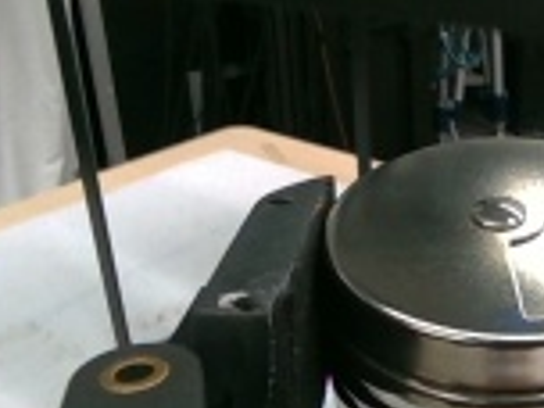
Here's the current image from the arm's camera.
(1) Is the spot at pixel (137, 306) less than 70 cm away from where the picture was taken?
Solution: yes
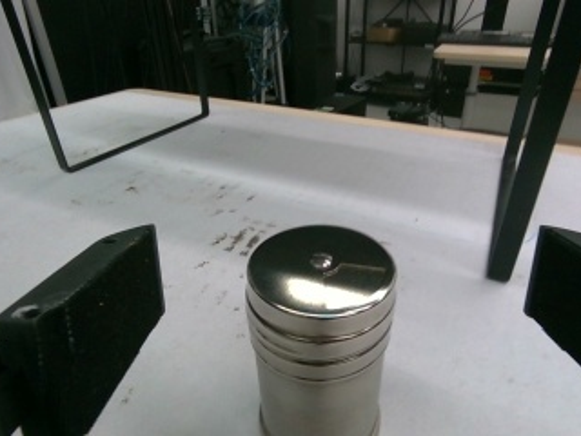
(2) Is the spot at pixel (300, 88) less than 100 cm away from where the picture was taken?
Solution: no
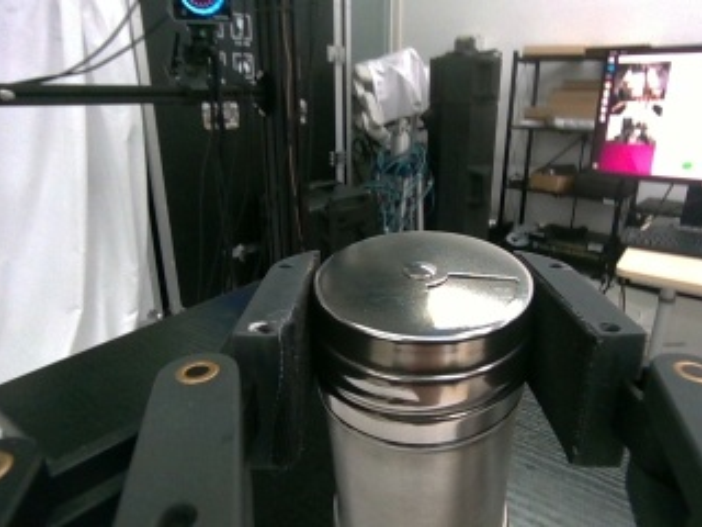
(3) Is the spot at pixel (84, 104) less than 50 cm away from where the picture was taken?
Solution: no
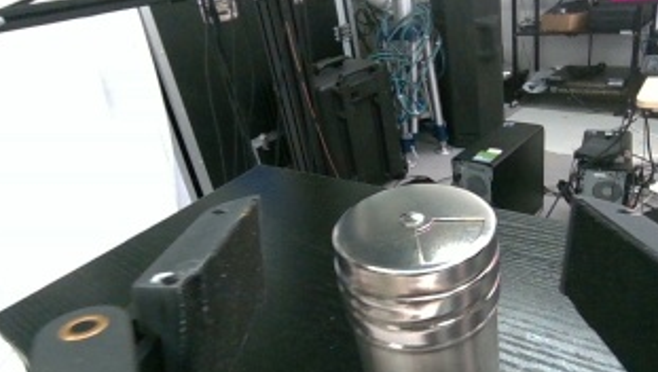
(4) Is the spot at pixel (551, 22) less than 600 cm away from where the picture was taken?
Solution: yes
